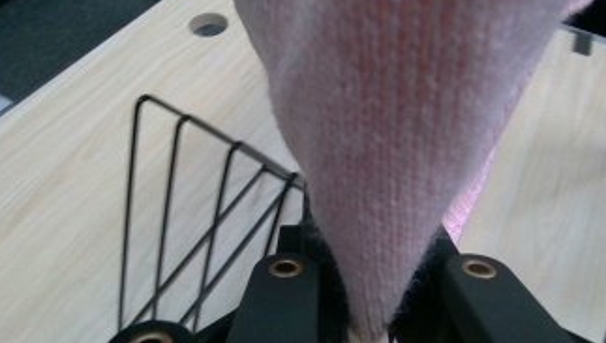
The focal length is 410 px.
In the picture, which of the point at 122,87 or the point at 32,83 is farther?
the point at 32,83

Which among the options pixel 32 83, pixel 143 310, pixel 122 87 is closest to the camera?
pixel 143 310

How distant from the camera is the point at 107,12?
67.48 inches

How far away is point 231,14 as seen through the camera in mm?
548

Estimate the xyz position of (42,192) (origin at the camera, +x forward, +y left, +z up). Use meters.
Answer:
(0.392, 0.245, -0.020)

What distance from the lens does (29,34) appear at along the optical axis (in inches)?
64.04

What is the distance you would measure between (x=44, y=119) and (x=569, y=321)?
539 mm

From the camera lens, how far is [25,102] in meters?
0.455

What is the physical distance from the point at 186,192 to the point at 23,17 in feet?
5.762

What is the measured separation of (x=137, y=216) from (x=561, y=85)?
0.497 meters

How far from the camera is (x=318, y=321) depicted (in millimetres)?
64

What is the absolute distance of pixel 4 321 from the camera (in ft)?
1.064

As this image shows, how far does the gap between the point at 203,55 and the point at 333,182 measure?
475 mm

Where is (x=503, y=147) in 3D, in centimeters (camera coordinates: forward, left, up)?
(42.3, -21.4, 2.6)

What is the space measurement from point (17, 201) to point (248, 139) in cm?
22.0

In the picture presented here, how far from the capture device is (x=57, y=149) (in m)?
0.420

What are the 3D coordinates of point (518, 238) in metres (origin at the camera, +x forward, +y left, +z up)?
(0.364, -0.199, -0.062)

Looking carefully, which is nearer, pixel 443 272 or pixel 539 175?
pixel 443 272

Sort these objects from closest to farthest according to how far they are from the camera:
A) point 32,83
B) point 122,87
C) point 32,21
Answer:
point 122,87 → point 32,83 → point 32,21

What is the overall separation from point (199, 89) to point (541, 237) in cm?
38.6

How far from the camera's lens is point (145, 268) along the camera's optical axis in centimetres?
35.0

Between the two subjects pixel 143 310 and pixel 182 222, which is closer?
pixel 143 310

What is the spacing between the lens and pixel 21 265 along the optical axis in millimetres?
351
